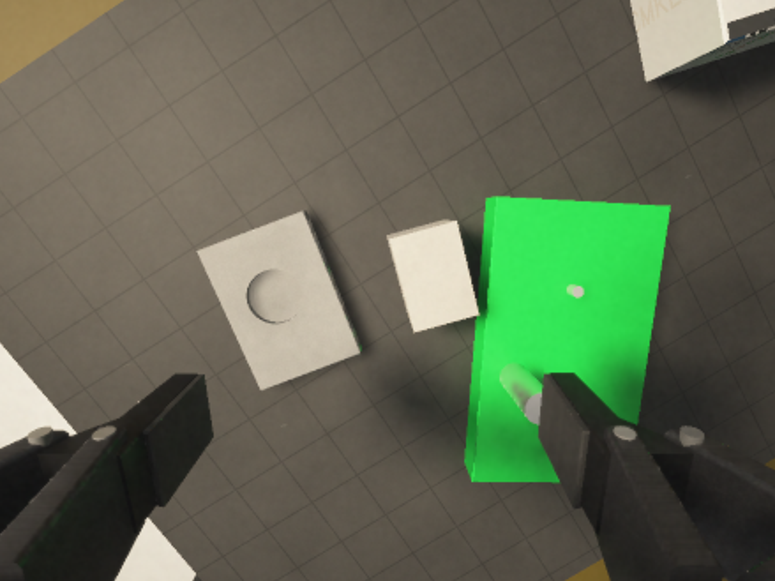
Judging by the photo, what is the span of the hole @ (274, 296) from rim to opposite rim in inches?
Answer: 1.1
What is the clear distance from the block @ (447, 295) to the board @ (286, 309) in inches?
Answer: 1.2
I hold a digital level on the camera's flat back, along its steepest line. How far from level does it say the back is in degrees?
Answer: 10
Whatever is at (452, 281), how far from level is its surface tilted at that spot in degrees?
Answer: 0
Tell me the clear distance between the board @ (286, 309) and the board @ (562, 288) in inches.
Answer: 2.4
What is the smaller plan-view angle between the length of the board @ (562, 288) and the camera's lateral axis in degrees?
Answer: 87
